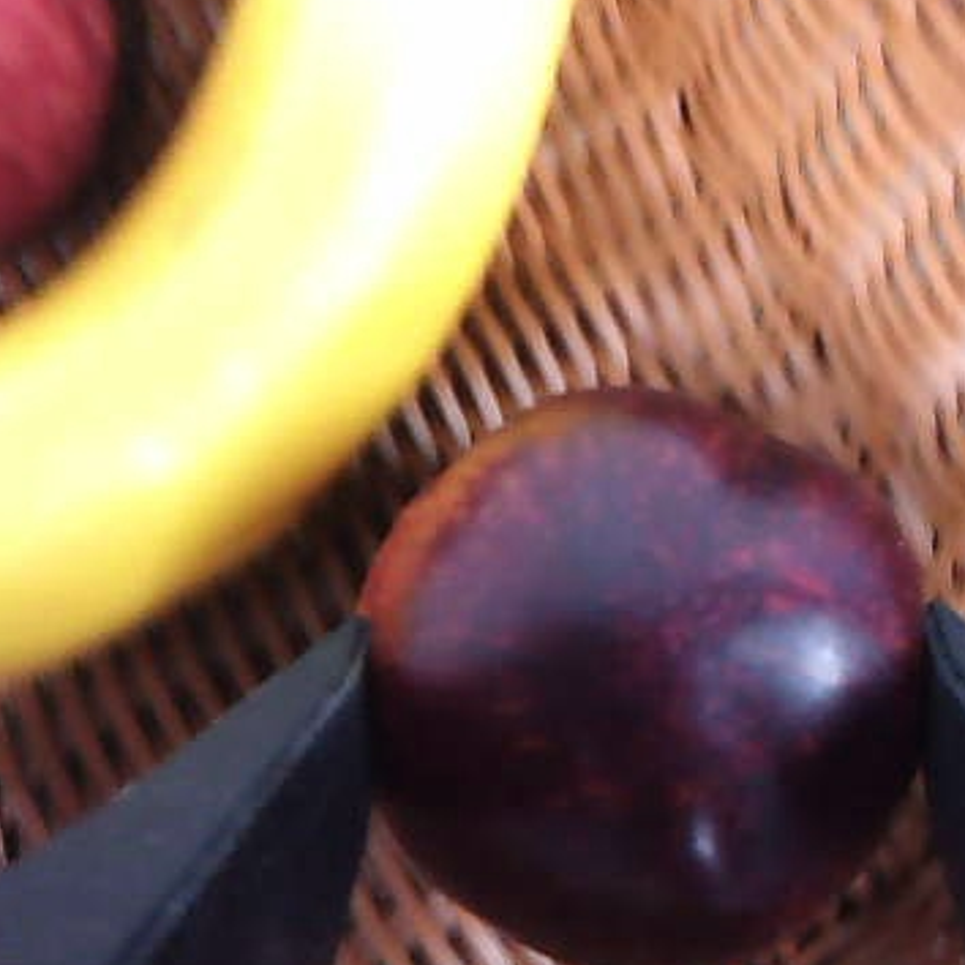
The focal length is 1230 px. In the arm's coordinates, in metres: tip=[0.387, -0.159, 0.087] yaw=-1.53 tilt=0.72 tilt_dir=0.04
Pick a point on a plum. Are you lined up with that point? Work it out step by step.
Plum: at (647, 680)
Where the gripper would land if lowered straight down: (663, 648)
Error right in the picture ≈ -0.001 m
Error up in the picture ≈ -0.005 m
Picture right, in the arm's axes = (cos(yaw), sin(yaw)) = (cos(-1.53), sin(-1.53)) = (0.041, -0.999)
Picture up, in the arm's axes = (-sin(yaw), cos(yaw)) = (0.999, 0.041)
Move = error right × picture right + error up × picture up = -0.001 × (0.041, -0.999) + (-0.005) × (0.999, 0.041) = (-0.005, 0.001) m
Goal = tip + move = (0.387, -0.159) + (-0.005, 0.001) = (0.382, -0.158) m
Length of the move = √((-0.005)² + 0.001²) = 0.005 m
Lined up (within 0.02 m)? 0.005 < 0.02, so yes
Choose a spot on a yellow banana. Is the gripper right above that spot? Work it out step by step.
Yellow banana: at (309, 241)
Where the gripper would land if lowered straight down: (663, 648)
Error right in the picture ≈ -0.040 m
Error up in the picture ≈ 0.047 m
Picture right, in the arm's axes = (cos(yaw), sin(yaw)) = (cos(-1.53), sin(-1.53)) = (0.041, -0.999)
Picture up, in the arm's axes = (-sin(yaw), cos(yaw)) = (0.999, 0.041)
Move = error right × picture right + error up × picture up = -0.040 × (0.041, -0.999) + 0.047 × (0.999, 0.041) = (0.045, 0.042) m
Goal = tip + move = (0.387, -0.159) + (0.045, 0.042) = (0.432, -0.117) m
Length of the move = √(0.045² + 0.042²) = 0.062 m
Lined up (within 0.02 m)? 0.062 ≥ 0.02, so no
